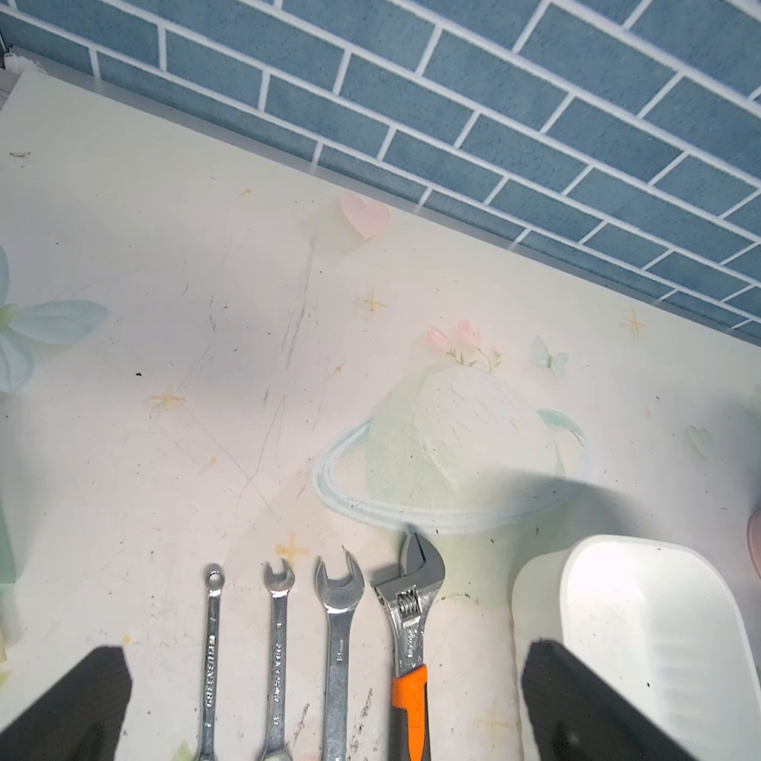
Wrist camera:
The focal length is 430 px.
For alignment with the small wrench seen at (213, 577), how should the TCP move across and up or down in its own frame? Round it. Left by 7 cm / down by 14 cm
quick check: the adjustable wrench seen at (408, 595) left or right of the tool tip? Right
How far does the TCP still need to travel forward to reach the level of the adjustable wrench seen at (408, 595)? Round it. About 15 cm
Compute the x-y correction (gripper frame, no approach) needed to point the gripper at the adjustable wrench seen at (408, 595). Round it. Right by 6 cm / down by 16 cm
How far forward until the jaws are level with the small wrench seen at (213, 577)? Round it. About 14 cm
